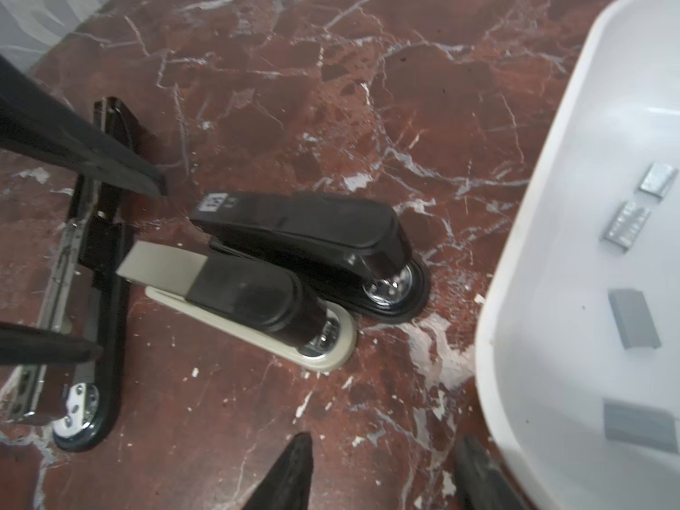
<question>For the opened stapler located at column 107, row 290, what's the left/right correction for the gripper?
(A) 18.9 cm to the left (B) 18.9 cm to the right</question>
<answer>A</answer>
<question>What is the depth gap between the gripper fingertips and the black stapler located at column 314, row 229, along the approach direction only?
(A) 7.2 cm (B) 14.0 cm</question>
<answer>A</answer>
<question>gripper-frame offset to the beige-based stapler located at column 247, row 290?
(A) 5.6 cm to the left, 2.1 cm up, 5.5 cm forward (B) 5.6 cm to the left, 2.1 cm down, 5.5 cm forward (C) 5.6 cm to the right, 2.1 cm up, 5.5 cm forward (D) 5.6 cm to the right, 2.1 cm down, 5.5 cm forward</question>
<answer>A</answer>
<question>How far apart sideways are the gripper tips and the black stapler located at column 314, row 229, and in what direction?
(A) 2.8 cm to the right (B) 2.8 cm to the left</question>
<answer>B</answer>
<question>Tell me the along-axis distance from the gripper's tips to the opened stapler located at column 107, row 290.
(A) 20.7 cm (B) 33.6 cm (C) 12.8 cm</question>
<answer>C</answer>
